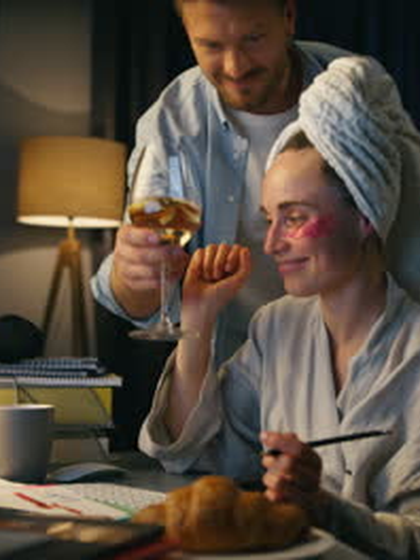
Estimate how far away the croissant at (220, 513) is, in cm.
74.9
